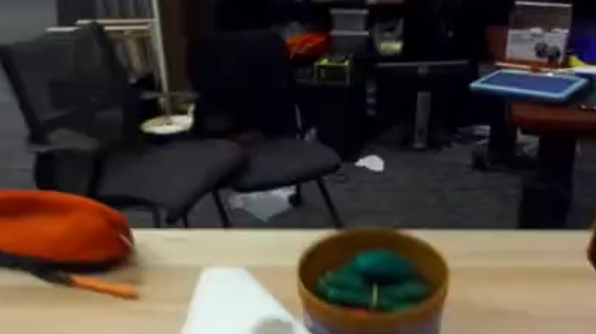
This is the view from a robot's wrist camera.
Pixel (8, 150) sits 3.49 metres from the camera.
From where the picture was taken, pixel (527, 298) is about 0.59 metres away.
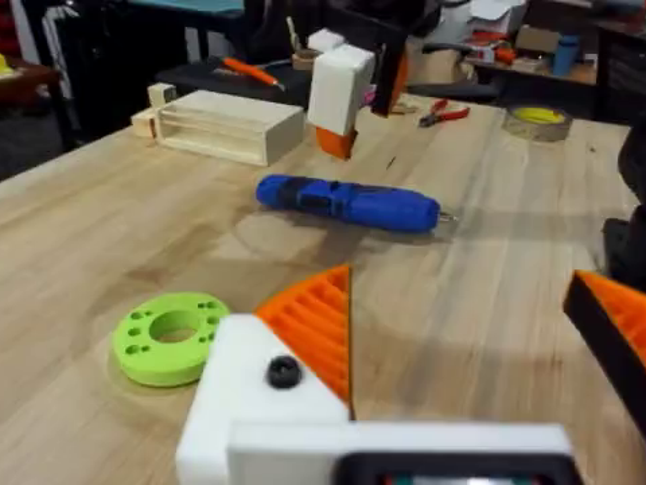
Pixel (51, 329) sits 0.40 metres from the camera.
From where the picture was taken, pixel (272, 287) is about 0.45 metres away.
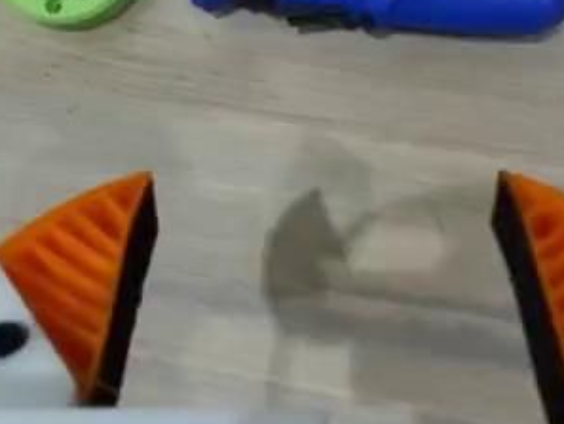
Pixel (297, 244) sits 0.40 metres from the camera.
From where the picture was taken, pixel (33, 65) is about 0.42 metres away.
